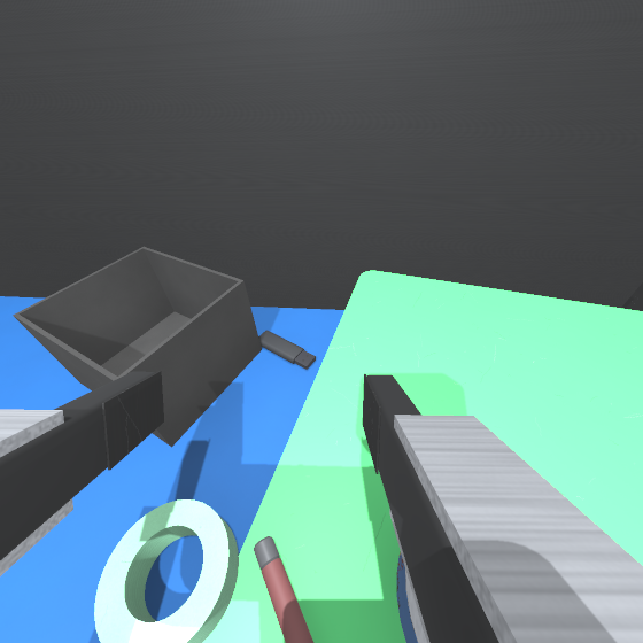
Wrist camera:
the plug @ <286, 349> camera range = 23.5 centimeters
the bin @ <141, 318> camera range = 25.4 centimeters
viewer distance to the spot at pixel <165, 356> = 16.2 centimeters
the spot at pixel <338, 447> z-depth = 18.3 centimeters
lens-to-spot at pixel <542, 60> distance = 35.4 centimeters
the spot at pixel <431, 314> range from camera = 26.7 centimeters
